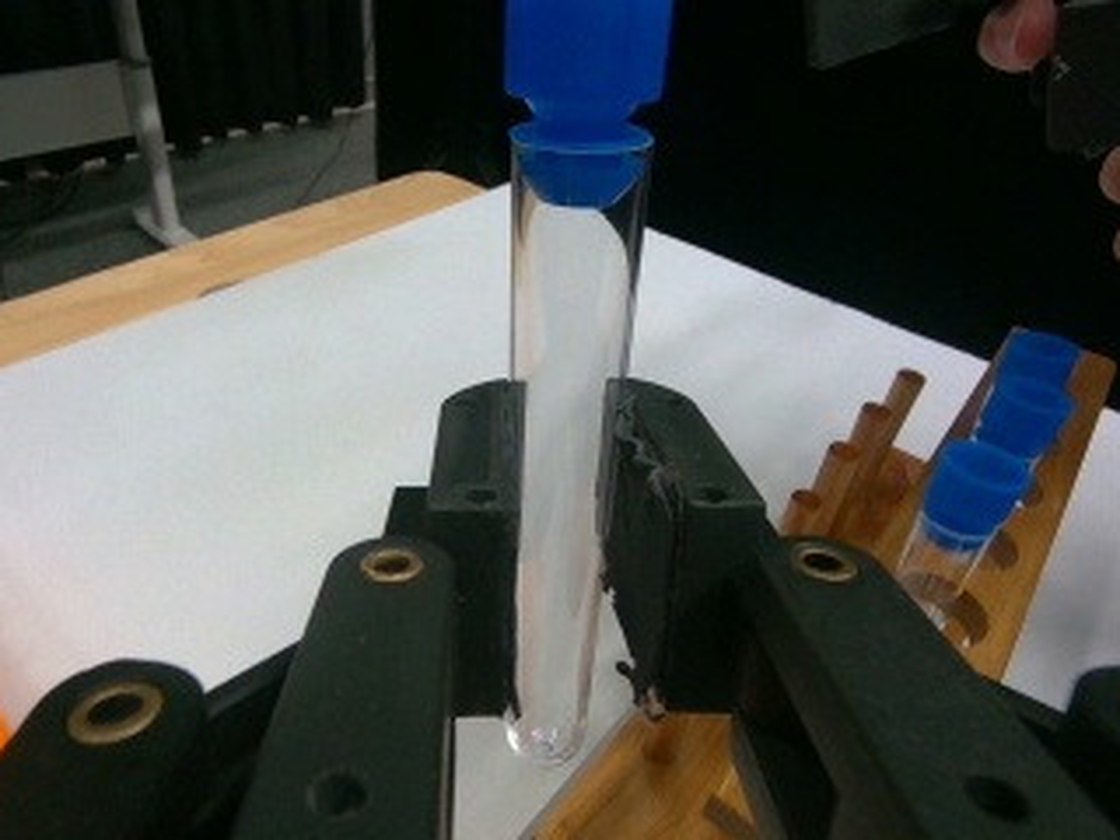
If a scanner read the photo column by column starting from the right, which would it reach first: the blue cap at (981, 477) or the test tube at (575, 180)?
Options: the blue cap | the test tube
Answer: the blue cap
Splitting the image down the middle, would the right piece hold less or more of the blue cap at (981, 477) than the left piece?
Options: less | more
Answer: more
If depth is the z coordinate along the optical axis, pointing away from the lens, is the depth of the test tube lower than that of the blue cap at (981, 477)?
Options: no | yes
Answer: yes
